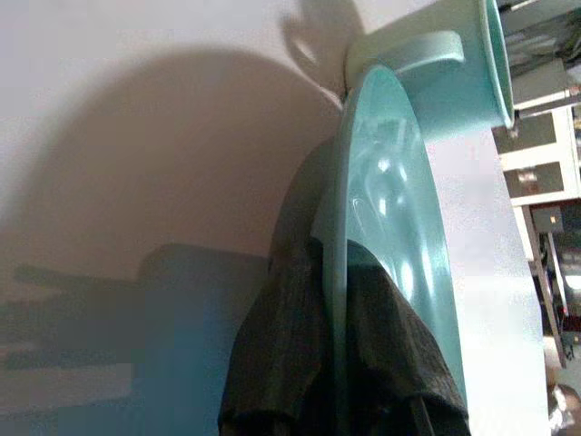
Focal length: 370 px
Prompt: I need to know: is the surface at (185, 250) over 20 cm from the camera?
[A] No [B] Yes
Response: [A] No

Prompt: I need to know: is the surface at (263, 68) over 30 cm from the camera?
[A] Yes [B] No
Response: [B] No

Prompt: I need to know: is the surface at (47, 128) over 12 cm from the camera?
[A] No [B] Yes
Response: [A] No

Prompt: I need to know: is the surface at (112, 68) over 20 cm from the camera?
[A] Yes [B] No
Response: [B] No

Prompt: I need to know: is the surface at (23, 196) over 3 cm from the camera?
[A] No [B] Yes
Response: [B] Yes

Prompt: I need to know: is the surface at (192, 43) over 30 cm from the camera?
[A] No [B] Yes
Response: [A] No

